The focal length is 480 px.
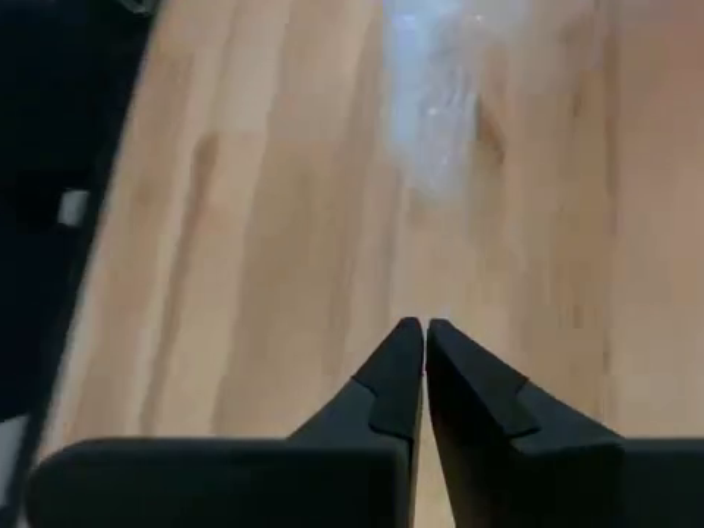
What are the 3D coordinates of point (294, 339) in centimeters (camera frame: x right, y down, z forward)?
(-2.8, 3.7, 23.5)

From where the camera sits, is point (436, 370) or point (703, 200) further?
point (703, 200)

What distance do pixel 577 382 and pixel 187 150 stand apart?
0.240m

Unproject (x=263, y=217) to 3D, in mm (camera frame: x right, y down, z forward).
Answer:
(-46, -24, 256)

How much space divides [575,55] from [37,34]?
0.345m

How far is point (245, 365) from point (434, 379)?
0.552 ft

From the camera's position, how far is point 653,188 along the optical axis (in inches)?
7.51

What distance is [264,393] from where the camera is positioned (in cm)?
23.4

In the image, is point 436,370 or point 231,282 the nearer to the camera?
point 436,370

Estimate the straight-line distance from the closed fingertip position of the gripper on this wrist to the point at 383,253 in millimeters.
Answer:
123

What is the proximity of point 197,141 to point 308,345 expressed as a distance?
0.140 metres

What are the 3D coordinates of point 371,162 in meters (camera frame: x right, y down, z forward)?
(0.010, -0.052, 0.241)

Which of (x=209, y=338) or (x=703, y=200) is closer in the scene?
(x=703, y=200)

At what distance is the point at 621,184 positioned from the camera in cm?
19.6

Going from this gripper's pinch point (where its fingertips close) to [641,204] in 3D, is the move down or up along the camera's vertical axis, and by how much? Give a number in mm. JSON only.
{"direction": "up", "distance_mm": 44}

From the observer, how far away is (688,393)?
0.559 feet

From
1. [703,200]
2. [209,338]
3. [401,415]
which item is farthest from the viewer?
[209,338]

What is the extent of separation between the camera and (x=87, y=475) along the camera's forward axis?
36mm

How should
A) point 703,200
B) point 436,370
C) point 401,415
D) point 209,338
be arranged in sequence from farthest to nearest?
1. point 209,338
2. point 703,200
3. point 436,370
4. point 401,415

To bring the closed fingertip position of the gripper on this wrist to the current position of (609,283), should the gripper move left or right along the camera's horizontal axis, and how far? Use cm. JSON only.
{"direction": "right", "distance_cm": 8.7}

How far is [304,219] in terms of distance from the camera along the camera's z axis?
248 millimetres

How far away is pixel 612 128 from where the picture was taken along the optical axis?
20.2cm

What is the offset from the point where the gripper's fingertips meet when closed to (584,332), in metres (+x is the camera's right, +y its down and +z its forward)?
(0.076, 0.009, 0.081)

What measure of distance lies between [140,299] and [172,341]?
0.107 ft

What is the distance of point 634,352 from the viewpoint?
18.0 centimetres

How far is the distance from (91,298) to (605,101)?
11.37 inches

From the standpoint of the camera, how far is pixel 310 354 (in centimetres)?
23.0
